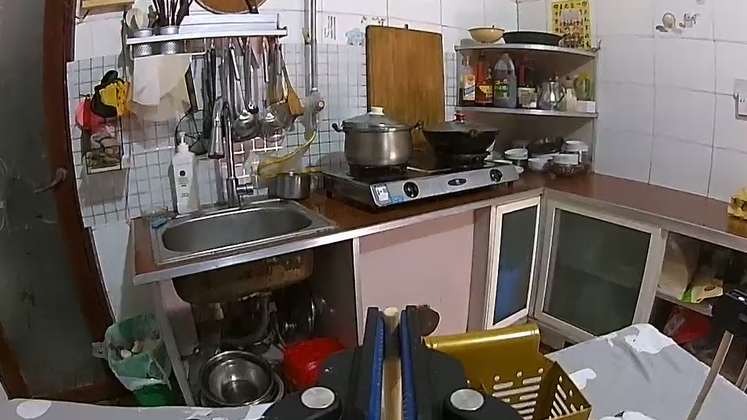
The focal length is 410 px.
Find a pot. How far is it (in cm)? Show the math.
Position in the image: (377, 140)
Endpoints: (345, 137), (411, 137)
Apparent size = 411 - 345 = 66 px
Physical size ≈ 22.6 cm
Distance = focal length * physical size / apparent size = 410 * 22.6 / 66 = 140.4 cm
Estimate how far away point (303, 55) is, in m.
1.49
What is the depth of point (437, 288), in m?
1.47
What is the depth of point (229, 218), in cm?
125.3
